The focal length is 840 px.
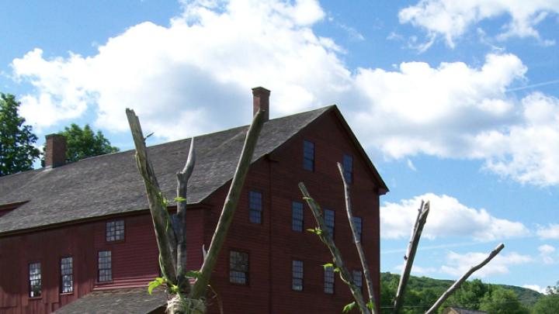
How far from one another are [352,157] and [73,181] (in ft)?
43.0

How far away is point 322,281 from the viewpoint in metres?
35.0

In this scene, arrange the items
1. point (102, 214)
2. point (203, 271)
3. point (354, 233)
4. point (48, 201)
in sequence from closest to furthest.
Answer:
point (203, 271), point (354, 233), point (102, 214), point (48, 201)

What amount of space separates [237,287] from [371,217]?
33.8 feet

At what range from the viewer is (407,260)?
958cm

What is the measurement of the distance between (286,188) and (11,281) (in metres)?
12.4

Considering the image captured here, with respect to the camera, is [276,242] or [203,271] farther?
[276,242]

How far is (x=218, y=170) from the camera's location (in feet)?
105

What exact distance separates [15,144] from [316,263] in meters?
33.5

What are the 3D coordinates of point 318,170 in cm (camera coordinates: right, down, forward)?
(167, 59, 3575)

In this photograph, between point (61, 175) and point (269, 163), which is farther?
point (61, 175)

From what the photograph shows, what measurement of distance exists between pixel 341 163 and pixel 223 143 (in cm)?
557

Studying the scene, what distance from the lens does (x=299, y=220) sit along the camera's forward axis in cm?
3434

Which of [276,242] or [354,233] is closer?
[354,233]

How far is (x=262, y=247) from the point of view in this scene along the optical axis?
31812mm

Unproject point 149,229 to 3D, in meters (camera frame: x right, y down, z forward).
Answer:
(-4.72, 2.65, 30.55)

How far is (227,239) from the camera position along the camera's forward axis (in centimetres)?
2986

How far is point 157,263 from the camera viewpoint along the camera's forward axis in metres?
29.8

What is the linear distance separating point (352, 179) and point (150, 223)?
10999 mm

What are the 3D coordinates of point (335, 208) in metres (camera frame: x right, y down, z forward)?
(2.39, 2.24, 36.28)

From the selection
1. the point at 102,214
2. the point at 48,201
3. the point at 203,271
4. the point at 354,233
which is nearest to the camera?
the point at 203,271

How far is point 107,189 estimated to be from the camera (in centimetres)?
3544

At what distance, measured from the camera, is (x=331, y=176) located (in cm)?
3638
